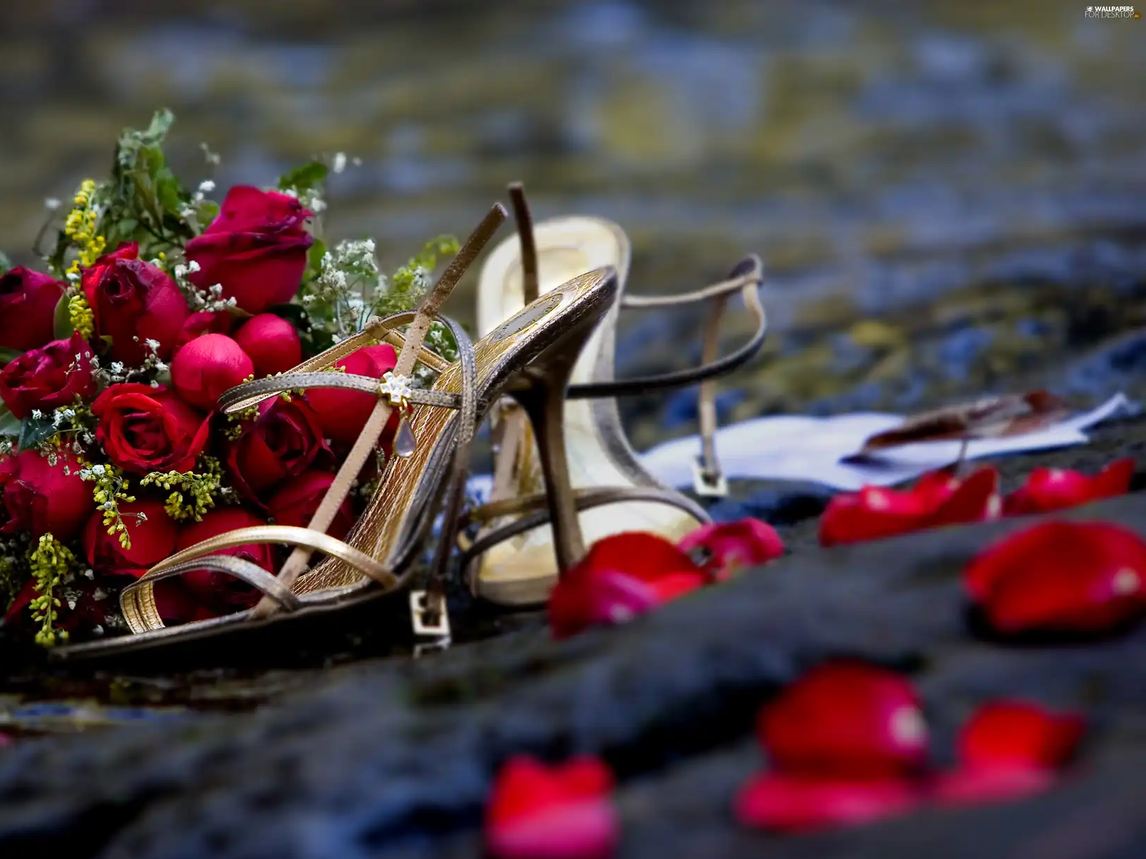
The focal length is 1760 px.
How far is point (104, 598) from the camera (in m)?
0.585
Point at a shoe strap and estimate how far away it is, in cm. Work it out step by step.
Location: (385, 405)
Endpoints: (269, 598), (498, 203)
Size in pixels = sqrt((498 - 269)**2 + (598 - 203)**2) = 457 px
Actual size ~ 14.7 cm
Distance = focal length * actual size / size in pixels = 1760 * 14.7 / 457 = 56.6 cm
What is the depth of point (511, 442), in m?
0.715
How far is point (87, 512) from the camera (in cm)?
57.3
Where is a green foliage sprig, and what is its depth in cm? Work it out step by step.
Location: (47, 583)
Endpoints: (45, 646), (51, 534)
Size in pixels = sqrt((51 - 45)**2 + (646 - 534)**2) = 112 px
Actual size ~ 3.6 cm
Distance = focal length * actual size / size in pixels = 1760 * 3.6 / 112 = 56.6 cm
